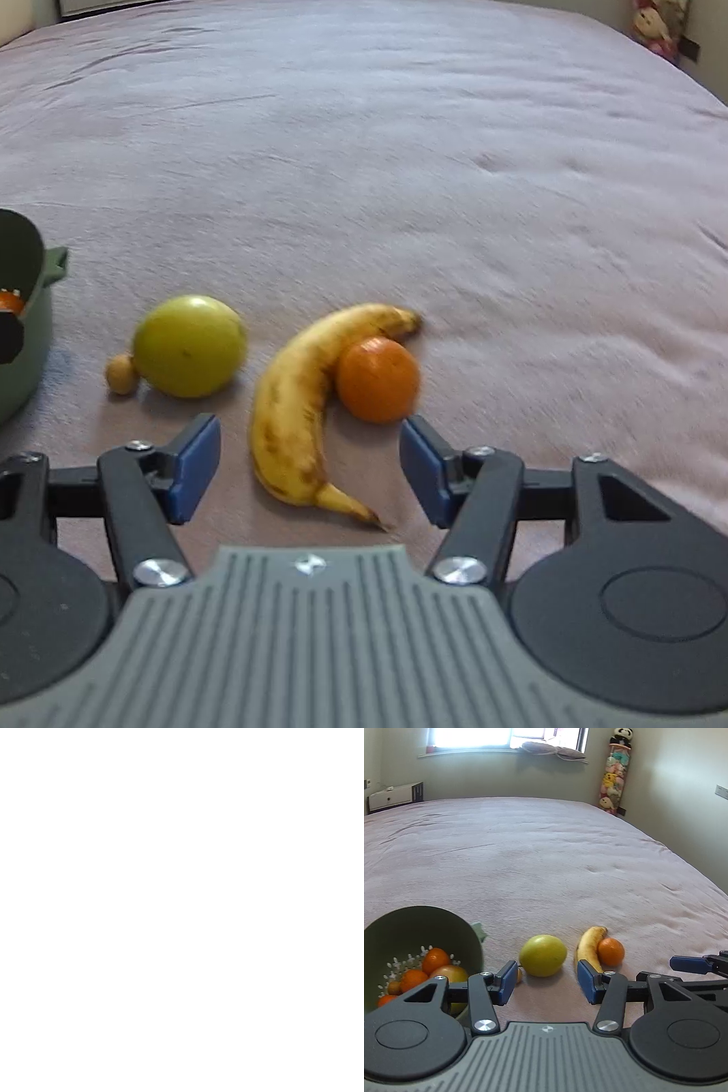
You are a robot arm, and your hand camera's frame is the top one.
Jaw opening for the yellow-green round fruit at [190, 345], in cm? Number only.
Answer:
6.4
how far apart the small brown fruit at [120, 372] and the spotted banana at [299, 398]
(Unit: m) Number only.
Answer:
0.121
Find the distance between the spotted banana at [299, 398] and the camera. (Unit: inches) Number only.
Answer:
10.8
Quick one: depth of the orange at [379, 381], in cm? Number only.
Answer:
27.4
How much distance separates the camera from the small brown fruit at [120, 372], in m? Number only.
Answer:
0.309
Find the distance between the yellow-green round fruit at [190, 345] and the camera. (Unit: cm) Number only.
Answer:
28.4
